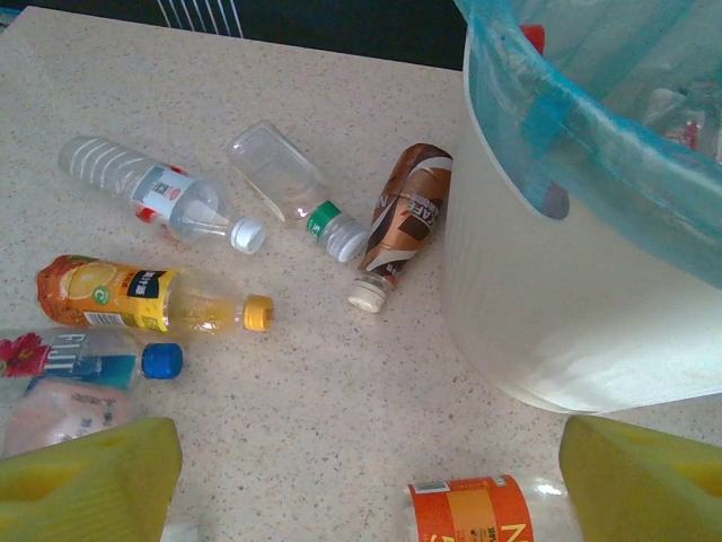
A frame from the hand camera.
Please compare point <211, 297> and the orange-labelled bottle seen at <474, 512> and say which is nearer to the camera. the orange-labelled bottle seen at <474, 512>
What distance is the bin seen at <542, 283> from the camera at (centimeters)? approximately 19.9 cm
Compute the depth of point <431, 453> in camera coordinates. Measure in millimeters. approximately 360 mm
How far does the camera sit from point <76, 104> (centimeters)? approximately 55.6 cm
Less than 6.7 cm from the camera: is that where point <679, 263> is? no
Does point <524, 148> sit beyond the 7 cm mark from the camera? yes
